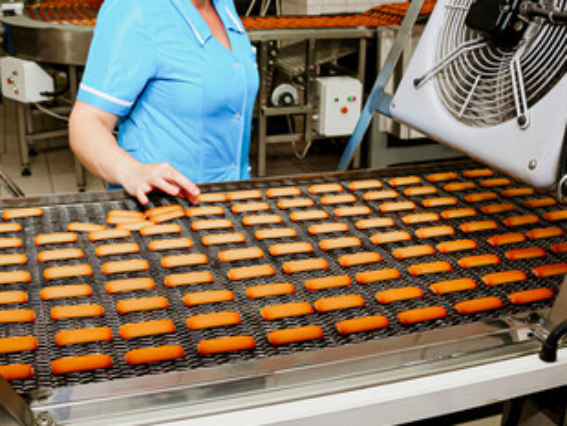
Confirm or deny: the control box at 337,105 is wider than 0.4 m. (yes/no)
no

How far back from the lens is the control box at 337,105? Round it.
4.6 m

